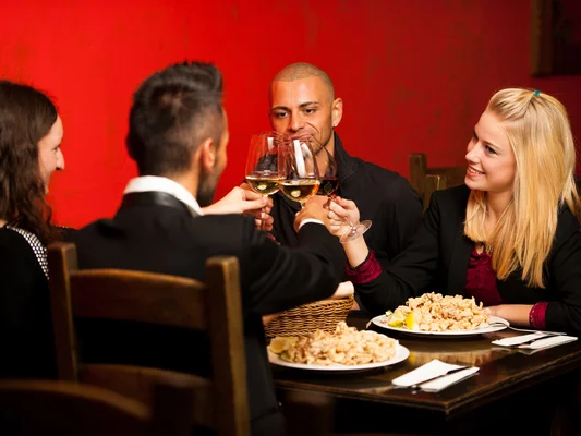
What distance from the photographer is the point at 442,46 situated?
506 cm

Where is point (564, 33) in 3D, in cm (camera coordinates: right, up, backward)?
(137, 93, -480)

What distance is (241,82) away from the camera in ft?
14.0

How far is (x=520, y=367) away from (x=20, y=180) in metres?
1.19

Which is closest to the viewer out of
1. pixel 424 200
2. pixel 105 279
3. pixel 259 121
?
pixel 105 279

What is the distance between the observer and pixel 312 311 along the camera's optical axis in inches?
82.5

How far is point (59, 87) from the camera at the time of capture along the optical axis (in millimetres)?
3508

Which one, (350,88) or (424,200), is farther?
(350,88)

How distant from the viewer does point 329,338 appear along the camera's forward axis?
2015 millimetres

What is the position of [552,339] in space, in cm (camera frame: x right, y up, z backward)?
(63, -29, -230)

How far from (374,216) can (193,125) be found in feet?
5.22

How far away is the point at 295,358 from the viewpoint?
1.97m

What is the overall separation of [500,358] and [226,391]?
820 mm

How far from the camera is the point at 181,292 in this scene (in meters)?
1.54

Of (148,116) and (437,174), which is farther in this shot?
(437,174)

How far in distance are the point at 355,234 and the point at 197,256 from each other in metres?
0.88

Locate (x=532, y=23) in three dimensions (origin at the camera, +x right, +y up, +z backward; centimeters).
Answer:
(124, 100, -491)

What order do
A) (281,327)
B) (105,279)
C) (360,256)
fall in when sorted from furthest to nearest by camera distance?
(360,256)
(281,327)
(105,279)

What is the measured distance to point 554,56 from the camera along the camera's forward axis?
4.84 metres

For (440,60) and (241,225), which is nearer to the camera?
(241,225)

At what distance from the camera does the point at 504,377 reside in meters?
1.95

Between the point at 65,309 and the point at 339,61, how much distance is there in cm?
332

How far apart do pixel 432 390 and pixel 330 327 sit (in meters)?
0.36
